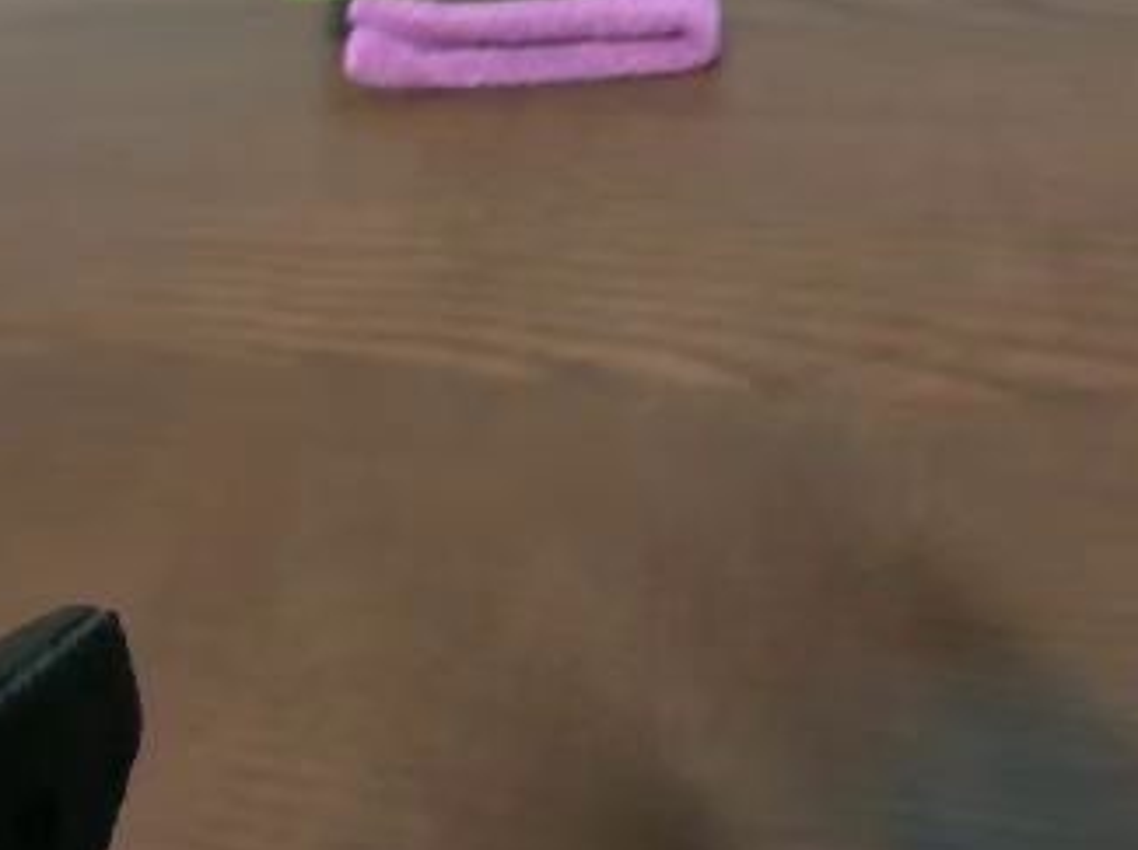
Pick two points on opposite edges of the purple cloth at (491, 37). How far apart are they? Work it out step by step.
Real span ≈ 15.6 cm
Endpoints: (344, 61), (721, 0)
Span in pixels = sqrt((721 - 344)^2 + (61 - 0)^2) = 382 px
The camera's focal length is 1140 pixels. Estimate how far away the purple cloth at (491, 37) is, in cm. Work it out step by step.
Depth = focal length * real span / span in pixels = 1140 * 15.6 / 382 = 46.6 cm
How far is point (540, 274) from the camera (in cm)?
38.1
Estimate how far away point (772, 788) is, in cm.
24.3
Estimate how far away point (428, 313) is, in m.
0.370
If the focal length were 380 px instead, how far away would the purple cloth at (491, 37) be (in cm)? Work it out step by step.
Depth = focal length * real span / span in pixels = 380 * 15.6 / 382 = 15.5 cm
